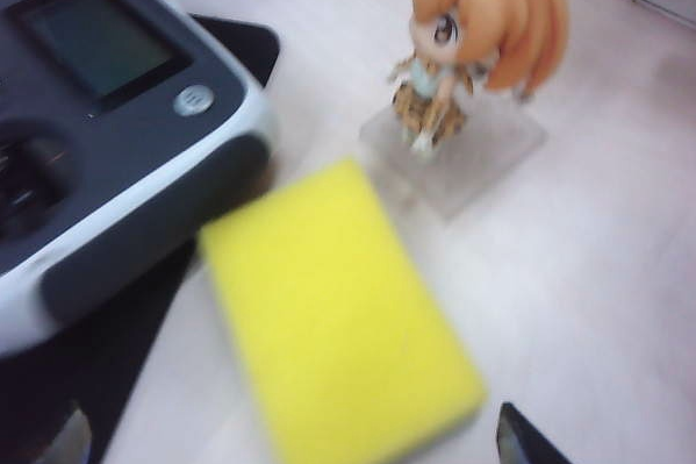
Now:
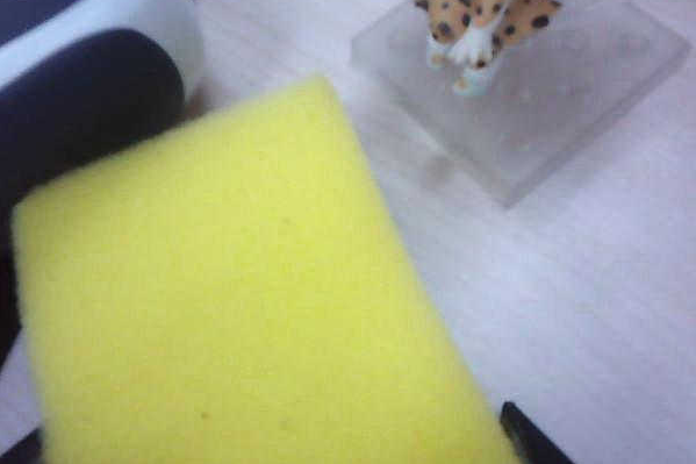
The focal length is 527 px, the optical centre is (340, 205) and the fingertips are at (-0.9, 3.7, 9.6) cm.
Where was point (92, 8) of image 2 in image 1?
[233, 124]
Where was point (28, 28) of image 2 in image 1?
[202, 137]
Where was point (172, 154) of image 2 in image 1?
[279, 201]
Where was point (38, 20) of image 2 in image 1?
[208, 132]
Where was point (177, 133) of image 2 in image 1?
[279, 189]
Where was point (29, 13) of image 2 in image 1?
[203, 128]
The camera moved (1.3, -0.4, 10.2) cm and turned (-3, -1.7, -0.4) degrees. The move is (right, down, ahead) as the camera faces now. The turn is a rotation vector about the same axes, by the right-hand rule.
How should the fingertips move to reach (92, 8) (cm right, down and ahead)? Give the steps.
In image 1: (233, 124)
Lens distortion: small
Corrected for the turn = (233, 124) rotated by (3, 1.7, 0.4) degrees = (249, 95)
Parallax in x = 249 − 92 = 157 px
Pixels from centre = 249 − 340 = -91 px
Depth = (focal length × move right − pixels from centre × move ahead) ÷ parallax = (527 × 1.3 − (-91) × 10.2) ÷ 157 = (685.1 − (-928.2)) ÷ 157 = 1613.3 ÷ 157 = 10.3 cm
Right of the camera = (x − centre x) × depth ÷ focal length = (92 − 340) × 10.3 ÷ 527 = -4.8 cm
Down from the camera = (y − centre y) × depth ÷ focal length = (8 − 205) × 10.3 ÷ 527 = -3.9 cm
From the fingertips = (right, down, depth) − fingertips = (-4.8, -3.9, 10.3) − (-0.9, 3.7, 9.6) = (-3.9, -7.6, 0.7) cm
Is that point where the fingertips would close? no
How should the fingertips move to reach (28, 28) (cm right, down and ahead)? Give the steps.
In image 1: (202, 137)
Lens distortion: small
Corrected for the turn = (202, 137) rotated by (3, 1.7, 0.4) degrees = (218, 108)
Parallax in x = 218 − 28 = 190 px
Pixels from centre = 218 − 340 = -122 px
Depth = (focal length × move right − pixels from centre × move ahead) ÷ parallax = (527 × 1.3 − (-122) × 10.2) ÷ 190 = (685.1 − (-1244.4)) ÷ 190 = 1929.5 ÷ 190 = 10.2 cm
Right of the camera = (x − centre x) × depth ÷ focal length = (28 − 340) × 10.2 ÷ 527 = -6.0 cm
Down from the camera = (y − centre y) × depth ÷ focal length = (28 − 205) × 10.2 ÷ 527 = -3.4 cm
From the fingertips = (right, down, depth) − fingertips = (-6.0, -3.4, 10.2) − (-0.9, 3.7, 9.6) = (-5.1, -7.1, 0.6) cm
Is that point where the fingertips would close? no
